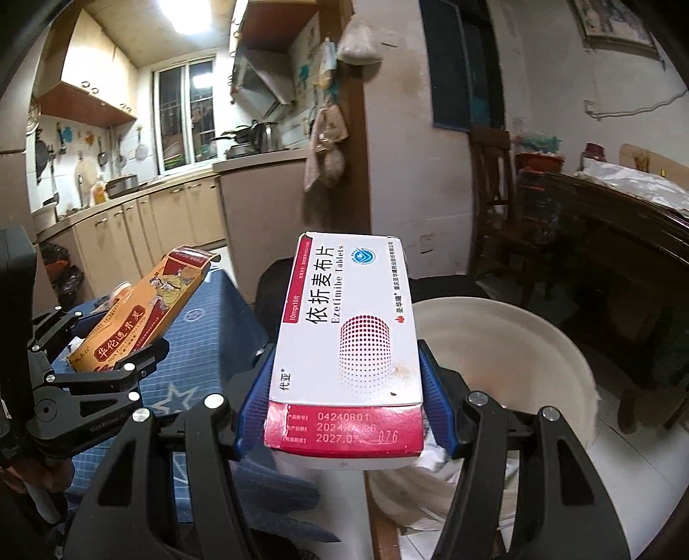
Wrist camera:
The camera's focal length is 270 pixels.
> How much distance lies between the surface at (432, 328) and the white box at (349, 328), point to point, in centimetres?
24.0cm
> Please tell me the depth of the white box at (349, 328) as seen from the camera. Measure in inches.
4.3in
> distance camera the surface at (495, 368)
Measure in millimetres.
304mm
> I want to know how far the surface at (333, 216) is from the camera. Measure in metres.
1.231m
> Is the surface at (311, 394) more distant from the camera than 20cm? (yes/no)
no
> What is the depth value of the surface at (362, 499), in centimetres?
51.3cm
